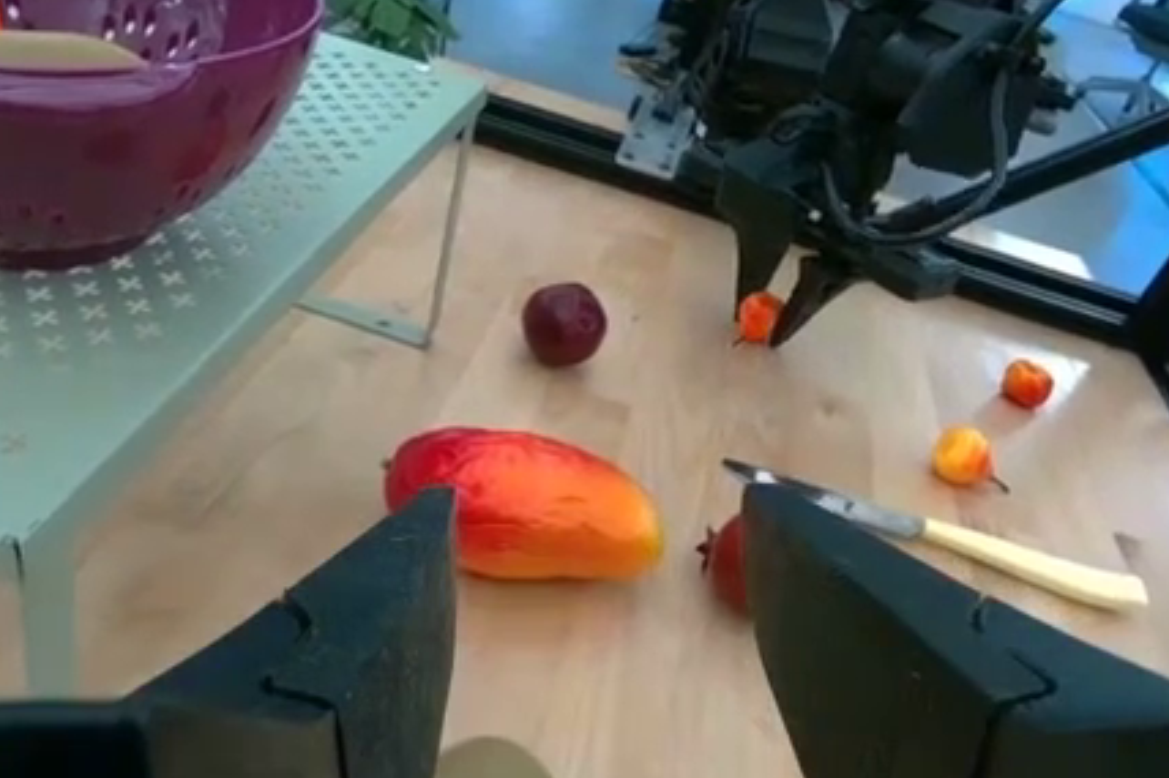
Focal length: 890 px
Input: What's the depth to the purple colander in cm? Return JSON.
Output: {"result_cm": 17.8}
Input: Across, is the red fruit located at column 564, row 309 bigger than 7 cm? Return JSON.
Output: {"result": false}
Input: Work out how far the red fruit located at column 564, row 309 is from the knife located at column 1110, row 588. [cm] Return JSON.
Output: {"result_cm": 30.6}
